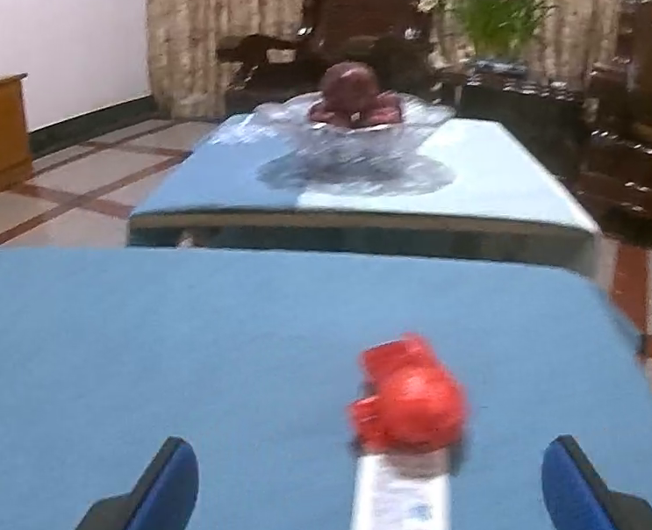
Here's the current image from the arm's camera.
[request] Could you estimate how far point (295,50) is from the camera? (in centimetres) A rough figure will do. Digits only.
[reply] 278
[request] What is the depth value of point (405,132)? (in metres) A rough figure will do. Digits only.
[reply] 0.65
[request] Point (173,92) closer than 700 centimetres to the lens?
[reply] yep
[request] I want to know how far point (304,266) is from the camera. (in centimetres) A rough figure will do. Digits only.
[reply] 50
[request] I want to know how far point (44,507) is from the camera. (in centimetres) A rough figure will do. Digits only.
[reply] 25
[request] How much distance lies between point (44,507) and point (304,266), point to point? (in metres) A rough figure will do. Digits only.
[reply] 0.31
